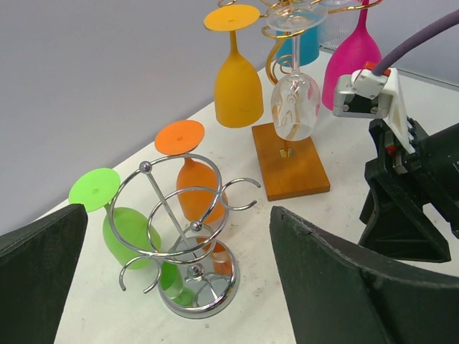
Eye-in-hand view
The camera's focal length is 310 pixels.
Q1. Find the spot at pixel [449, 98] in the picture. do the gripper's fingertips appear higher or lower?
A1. lower

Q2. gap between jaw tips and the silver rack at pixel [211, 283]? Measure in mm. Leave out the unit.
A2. 422

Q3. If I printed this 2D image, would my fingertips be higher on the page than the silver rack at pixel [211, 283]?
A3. yes

